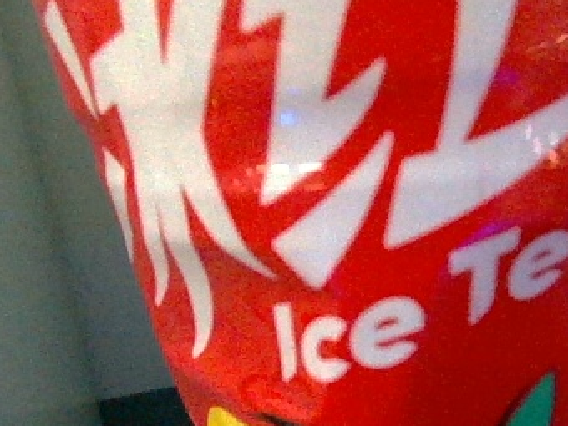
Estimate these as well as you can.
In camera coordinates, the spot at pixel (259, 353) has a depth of 6 cm.
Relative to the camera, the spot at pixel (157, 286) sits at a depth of 7 cm.
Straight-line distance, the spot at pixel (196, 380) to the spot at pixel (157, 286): 1 cm.
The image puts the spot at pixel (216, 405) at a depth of 7 cm.
